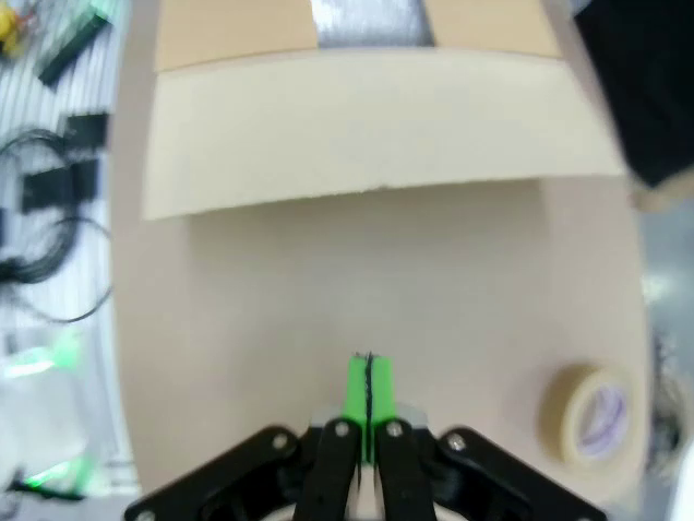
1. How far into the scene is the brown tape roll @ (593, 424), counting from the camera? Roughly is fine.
37 cm.
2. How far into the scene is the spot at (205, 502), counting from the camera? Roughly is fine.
7 cm.
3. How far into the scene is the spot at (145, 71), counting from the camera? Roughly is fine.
35 cm.
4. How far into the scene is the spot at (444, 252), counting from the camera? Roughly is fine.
37 cm.
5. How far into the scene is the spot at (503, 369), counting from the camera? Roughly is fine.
36 cm.
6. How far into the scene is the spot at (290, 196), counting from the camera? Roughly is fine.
21 cm.
